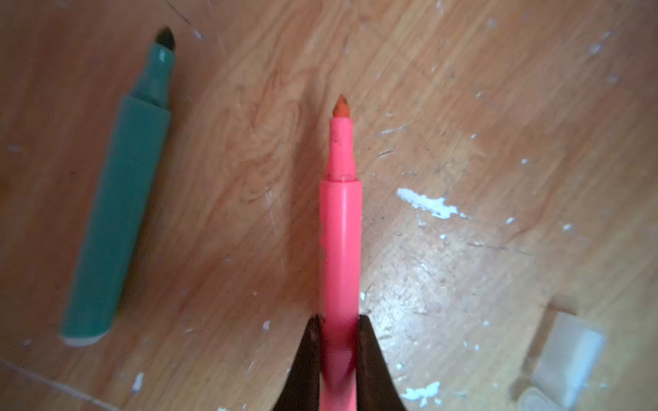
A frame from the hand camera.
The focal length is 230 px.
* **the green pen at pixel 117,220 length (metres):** 0.126
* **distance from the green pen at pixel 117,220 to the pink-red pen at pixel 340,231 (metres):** 0.088
